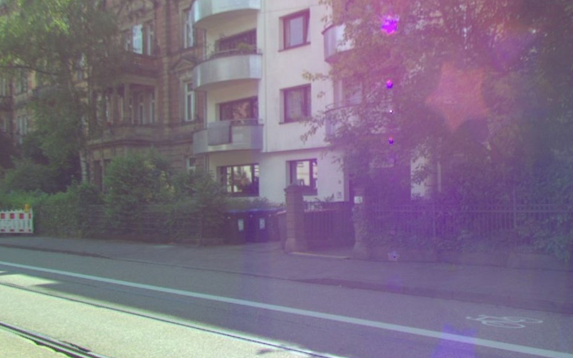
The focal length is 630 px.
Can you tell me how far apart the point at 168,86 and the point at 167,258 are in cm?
1684

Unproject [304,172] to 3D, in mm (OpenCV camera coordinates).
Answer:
(894, -293, 27820)

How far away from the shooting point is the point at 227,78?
27.2m

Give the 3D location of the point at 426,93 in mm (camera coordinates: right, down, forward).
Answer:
(2651, -1582, 11597)

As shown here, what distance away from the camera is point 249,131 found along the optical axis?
87.3 ft

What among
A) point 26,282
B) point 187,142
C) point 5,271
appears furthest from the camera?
point 187,142

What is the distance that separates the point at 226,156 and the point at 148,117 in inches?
294

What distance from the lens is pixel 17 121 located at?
50063mm

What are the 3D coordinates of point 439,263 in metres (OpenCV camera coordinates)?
(3.23, 1.74, 12.83)

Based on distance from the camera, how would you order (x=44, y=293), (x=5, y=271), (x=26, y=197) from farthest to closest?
(x=26, y=197), (x=5, y=271), (x=44, y=293)

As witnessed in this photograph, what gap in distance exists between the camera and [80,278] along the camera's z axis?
1362cm

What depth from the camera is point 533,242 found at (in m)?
11.3

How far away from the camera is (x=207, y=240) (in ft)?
66.8

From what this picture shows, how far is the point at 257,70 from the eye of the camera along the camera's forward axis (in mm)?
26955

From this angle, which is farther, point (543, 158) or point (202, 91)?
point (202, 91)

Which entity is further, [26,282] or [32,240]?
[32,240]

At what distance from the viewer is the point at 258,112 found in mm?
26973

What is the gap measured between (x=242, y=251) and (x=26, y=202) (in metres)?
17.6

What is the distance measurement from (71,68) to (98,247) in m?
13.3

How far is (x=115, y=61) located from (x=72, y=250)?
42.9 ft

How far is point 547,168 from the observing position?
38.0 feet

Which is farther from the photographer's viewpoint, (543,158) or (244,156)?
(244,156)

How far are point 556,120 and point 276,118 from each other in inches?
626
